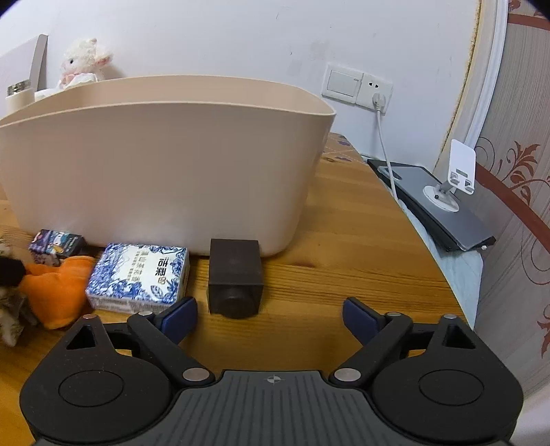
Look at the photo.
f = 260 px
Query: Because of the bin located at (164, 164), which side of the frame is the risky lane, left or right?
Result: left
Query: If I push the bin located at (164, 164) from its right side, will it move toward the centre or away from the centre of the photo?
Result: away from the centre
